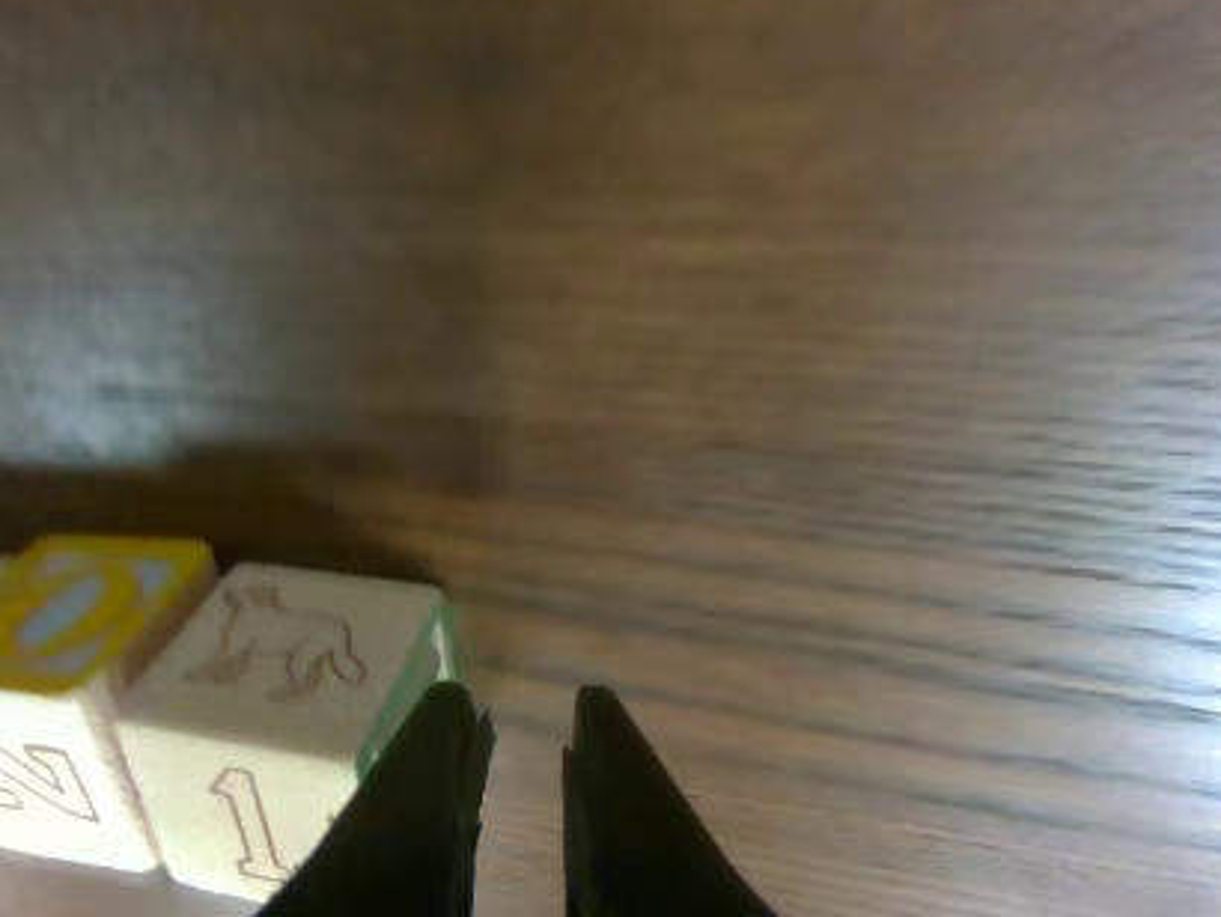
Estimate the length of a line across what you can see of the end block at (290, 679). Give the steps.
Physical size ~ 4.1 cm
Edge pixels: (155, 844), (374, 578)
Size in the image = sqrt((374 - 155)**2 + (844 - 578)**2) = 345 px
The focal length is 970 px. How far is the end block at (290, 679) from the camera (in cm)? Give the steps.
Depth = focal length * physical size / size in the image = 970 * 4.1 / 345 = 11.5 cm
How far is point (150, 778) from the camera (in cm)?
11.2
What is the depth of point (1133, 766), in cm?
11.0
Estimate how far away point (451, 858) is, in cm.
7.3
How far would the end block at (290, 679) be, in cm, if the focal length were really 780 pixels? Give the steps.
Depth = focal length * physical size / size in the image = 780 * 4.1 / 345 = 9.3 cm
